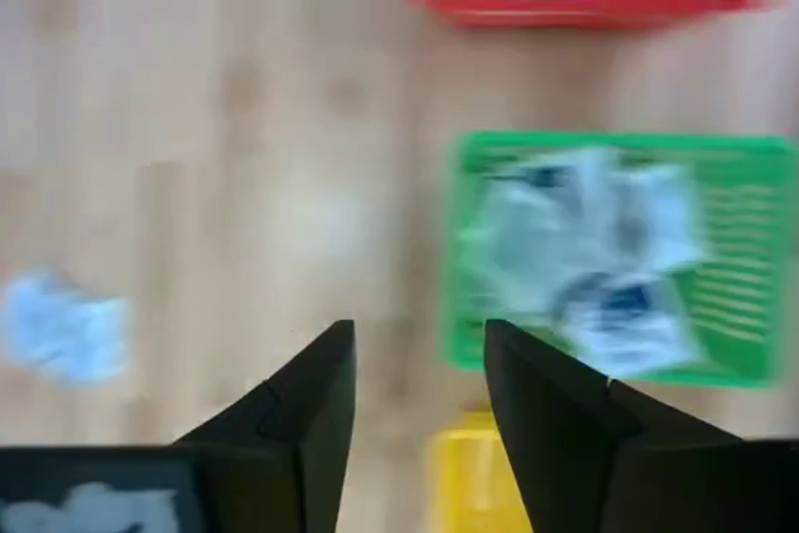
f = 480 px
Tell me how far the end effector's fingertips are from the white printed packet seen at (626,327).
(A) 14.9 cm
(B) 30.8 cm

A

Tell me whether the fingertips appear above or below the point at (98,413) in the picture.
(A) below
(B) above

B

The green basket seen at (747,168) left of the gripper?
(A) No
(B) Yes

A

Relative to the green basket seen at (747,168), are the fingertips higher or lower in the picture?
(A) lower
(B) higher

A

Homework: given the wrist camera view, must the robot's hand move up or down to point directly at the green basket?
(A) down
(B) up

B

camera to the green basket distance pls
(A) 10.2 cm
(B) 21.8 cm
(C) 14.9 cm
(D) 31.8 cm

B

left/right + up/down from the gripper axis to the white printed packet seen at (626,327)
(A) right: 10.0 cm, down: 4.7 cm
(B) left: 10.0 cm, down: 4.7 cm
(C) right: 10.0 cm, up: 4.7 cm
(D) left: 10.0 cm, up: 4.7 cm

A

